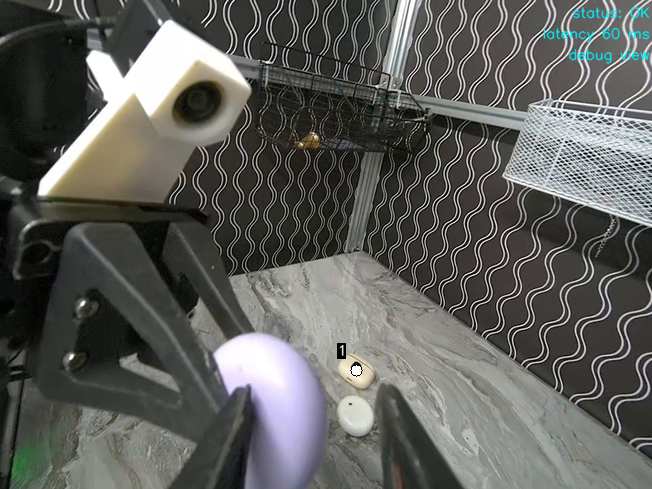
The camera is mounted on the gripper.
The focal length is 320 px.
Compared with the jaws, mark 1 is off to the right.
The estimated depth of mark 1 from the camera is 48 cm.
